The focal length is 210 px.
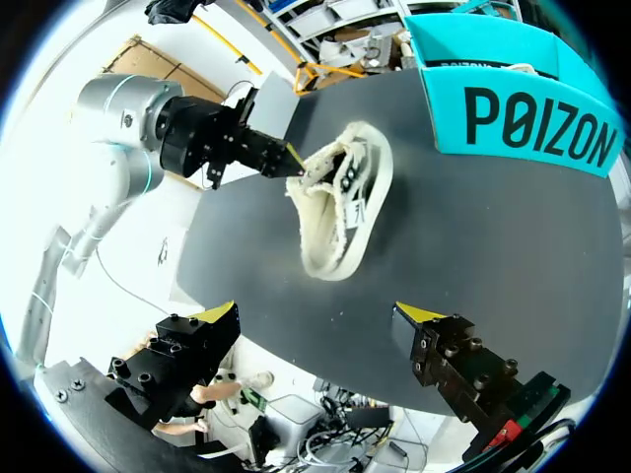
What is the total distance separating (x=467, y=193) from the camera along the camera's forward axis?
9.14 inches

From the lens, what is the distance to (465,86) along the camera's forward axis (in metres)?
0.142

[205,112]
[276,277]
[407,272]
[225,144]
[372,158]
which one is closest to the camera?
[205,112]

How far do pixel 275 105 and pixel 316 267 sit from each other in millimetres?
456

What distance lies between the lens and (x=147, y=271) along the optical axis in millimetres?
1116

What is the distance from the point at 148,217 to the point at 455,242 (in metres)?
1.618

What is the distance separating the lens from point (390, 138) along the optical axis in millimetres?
332

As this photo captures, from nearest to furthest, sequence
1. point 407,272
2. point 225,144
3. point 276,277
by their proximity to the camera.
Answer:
point 225,144 < point 407,272 < point 276,277

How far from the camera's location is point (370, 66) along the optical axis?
1.221 m

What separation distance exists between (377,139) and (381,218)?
0.122 meters

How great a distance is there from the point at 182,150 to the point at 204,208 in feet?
1.897

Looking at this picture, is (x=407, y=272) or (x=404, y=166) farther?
(x=404, y=166)

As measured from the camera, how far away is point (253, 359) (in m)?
1.210

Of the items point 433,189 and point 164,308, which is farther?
point 164,308

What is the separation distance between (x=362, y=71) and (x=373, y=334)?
2252 mm

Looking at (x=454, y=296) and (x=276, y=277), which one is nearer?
(x=454, y=296)

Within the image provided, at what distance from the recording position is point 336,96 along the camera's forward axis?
1.534 ft

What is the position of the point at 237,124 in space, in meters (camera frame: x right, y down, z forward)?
(-0.088, -0.121, 0.195)

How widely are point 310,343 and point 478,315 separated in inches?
9.51

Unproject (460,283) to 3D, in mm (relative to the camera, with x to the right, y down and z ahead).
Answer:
(177, 61, 207)

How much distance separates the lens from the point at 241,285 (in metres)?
0.413

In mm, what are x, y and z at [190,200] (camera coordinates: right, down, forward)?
(-955, -254, 1360)

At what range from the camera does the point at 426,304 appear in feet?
0.734
